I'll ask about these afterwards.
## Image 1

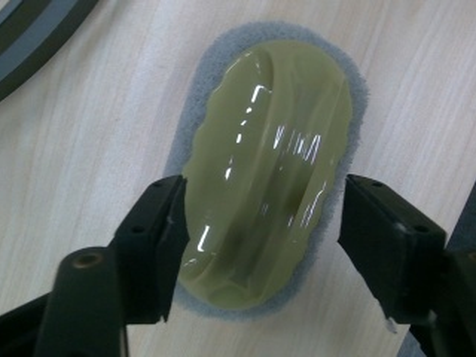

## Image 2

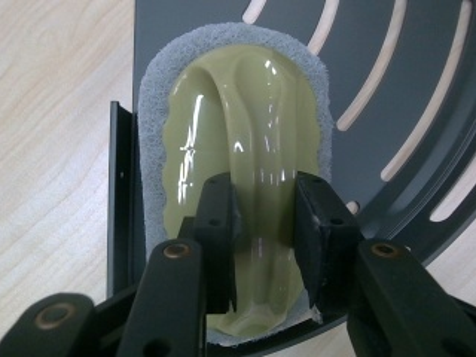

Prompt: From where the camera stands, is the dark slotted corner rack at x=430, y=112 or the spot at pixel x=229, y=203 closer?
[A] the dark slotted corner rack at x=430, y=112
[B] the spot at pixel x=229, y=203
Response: B

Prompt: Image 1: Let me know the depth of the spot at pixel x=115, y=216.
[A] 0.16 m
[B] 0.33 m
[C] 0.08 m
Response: A

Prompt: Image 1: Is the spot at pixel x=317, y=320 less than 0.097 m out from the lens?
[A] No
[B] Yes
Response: A

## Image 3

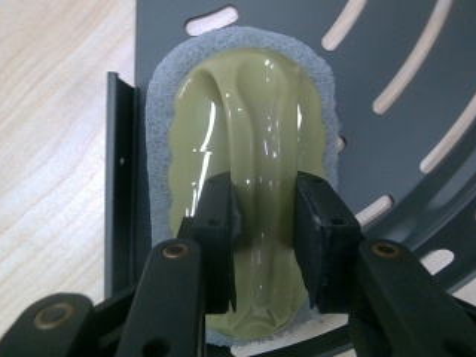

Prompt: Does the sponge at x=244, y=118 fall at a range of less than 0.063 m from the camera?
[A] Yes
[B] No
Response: B

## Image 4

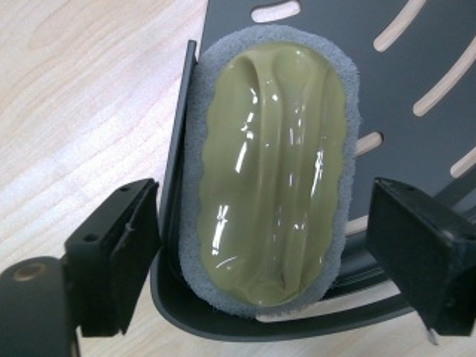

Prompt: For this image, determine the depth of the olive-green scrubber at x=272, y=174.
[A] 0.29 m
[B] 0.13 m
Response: B

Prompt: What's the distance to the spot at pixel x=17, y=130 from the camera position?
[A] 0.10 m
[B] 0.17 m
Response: B

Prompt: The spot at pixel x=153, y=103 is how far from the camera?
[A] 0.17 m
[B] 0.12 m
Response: A

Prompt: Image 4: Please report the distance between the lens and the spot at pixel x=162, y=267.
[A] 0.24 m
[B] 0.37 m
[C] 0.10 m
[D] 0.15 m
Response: D

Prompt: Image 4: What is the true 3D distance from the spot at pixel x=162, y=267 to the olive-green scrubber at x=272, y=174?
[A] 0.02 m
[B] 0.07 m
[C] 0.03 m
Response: B

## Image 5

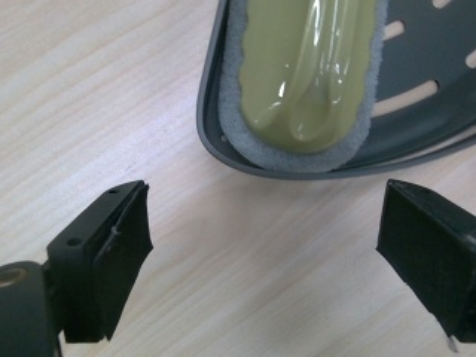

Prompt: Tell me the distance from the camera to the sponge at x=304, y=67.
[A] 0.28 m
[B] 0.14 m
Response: B

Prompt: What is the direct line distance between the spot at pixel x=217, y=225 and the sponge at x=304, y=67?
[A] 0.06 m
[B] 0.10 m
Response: B

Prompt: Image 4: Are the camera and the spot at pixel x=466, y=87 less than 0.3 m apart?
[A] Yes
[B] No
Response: A

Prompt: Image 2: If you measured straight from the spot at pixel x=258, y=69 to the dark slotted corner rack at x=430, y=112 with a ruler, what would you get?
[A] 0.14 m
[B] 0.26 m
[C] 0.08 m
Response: A

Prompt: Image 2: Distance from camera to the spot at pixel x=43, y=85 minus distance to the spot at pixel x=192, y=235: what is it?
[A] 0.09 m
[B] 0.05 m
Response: A

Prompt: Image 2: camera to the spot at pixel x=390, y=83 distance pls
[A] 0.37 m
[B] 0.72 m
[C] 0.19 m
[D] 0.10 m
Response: C

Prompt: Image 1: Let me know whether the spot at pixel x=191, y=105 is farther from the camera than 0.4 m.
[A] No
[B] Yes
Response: A

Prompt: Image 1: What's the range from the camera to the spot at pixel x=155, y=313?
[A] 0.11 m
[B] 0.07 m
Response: B

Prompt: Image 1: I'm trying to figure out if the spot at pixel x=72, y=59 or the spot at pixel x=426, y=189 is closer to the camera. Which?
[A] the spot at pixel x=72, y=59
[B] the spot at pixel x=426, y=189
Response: A

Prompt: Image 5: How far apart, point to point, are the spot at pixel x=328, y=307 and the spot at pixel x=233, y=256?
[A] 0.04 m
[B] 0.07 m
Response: B

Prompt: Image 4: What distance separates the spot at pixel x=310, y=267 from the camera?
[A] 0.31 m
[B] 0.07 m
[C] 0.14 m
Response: C

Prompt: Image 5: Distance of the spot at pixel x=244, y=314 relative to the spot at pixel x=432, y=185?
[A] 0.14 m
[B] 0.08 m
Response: A

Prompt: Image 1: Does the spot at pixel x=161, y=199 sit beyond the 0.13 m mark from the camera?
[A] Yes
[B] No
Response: B

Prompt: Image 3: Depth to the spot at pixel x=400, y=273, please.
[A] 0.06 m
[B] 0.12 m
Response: A

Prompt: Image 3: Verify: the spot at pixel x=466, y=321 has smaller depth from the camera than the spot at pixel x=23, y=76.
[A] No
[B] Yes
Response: B

